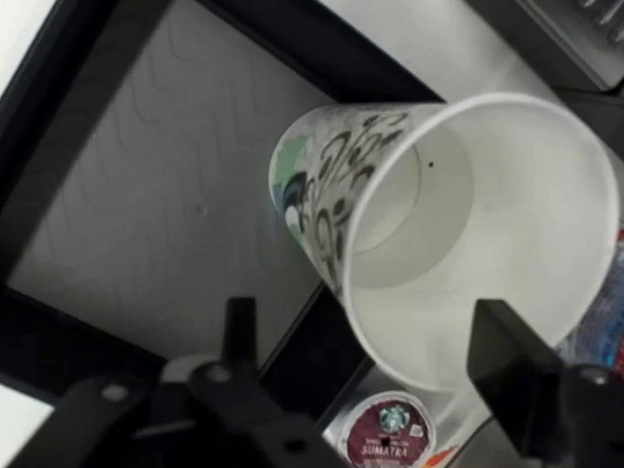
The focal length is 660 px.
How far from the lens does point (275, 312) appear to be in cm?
31.9

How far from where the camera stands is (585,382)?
12.8cm

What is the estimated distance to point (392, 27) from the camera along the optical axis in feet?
0.973

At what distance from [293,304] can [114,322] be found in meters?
0.086

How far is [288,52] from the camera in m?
0.276

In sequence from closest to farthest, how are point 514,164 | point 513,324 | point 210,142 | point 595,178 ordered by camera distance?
point 513,324 < point 595,178 < point 514,164 < point 210,142

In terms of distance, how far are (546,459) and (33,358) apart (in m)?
0.192

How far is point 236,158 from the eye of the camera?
0.948 ft

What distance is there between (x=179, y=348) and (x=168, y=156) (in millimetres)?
92

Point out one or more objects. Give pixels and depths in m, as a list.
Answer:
- tray floor (166,187): 0.282 m
- cup (324,175): 0.213 m

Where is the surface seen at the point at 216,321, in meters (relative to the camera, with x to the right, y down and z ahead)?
(-0.045, 0.042, 0.310)

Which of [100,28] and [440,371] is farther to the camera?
[100,28]

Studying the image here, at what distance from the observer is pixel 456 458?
0.377m

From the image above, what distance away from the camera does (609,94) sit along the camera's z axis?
29.9cm

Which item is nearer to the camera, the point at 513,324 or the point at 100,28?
the point at 513,324

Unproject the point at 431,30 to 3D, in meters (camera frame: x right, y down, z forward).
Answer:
(0.051, -0.089, 0.303)

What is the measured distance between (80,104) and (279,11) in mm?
88

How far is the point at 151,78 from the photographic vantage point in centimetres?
26.7
